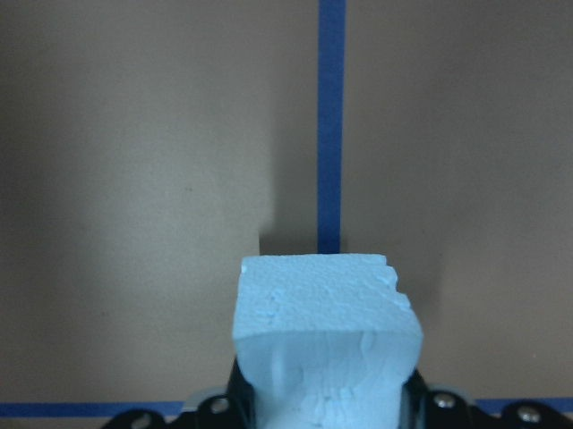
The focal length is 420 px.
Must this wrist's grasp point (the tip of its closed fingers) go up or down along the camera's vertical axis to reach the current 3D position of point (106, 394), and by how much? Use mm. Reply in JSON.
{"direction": "down", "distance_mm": 36}

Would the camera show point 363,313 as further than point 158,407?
No

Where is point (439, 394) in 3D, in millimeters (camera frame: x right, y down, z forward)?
(41, 49, 112)

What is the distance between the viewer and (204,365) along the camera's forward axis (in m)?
0.207

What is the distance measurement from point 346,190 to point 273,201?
0.031 m

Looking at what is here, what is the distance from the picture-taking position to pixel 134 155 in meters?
0.171

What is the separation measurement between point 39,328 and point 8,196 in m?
0.067

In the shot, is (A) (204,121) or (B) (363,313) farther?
(A) (204,121)

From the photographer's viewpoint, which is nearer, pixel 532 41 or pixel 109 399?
pixel 532 41

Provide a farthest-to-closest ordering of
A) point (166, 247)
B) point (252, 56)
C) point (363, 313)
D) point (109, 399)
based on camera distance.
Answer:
point (109, 399), point (166, 247), point (252, 56), point (363, 313)

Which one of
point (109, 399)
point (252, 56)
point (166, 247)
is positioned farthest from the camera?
point (109, 399)

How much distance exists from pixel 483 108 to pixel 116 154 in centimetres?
14.8

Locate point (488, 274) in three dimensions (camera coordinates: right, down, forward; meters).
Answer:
(0.090, 0.027, 0.188)

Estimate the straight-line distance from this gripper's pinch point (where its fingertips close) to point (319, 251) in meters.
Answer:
0.048

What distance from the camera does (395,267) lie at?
18.7 cm

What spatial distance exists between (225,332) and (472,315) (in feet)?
0.385

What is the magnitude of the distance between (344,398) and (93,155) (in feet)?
0.438

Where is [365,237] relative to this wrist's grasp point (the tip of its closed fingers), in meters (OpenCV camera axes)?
(0.022, -0.048, 0.022)

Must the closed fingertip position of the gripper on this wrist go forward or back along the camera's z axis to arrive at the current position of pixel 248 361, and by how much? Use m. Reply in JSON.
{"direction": "back", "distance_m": 0.032}

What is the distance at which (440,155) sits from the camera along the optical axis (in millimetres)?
170

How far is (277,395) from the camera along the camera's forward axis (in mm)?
130

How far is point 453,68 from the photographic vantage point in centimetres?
15.8

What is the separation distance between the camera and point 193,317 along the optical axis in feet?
0.649

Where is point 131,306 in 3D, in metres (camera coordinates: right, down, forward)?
(-0.074, 0.043, 0.196)

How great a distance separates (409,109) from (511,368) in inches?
5.55

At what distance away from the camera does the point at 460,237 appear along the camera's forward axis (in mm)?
182

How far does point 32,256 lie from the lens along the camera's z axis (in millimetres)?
187
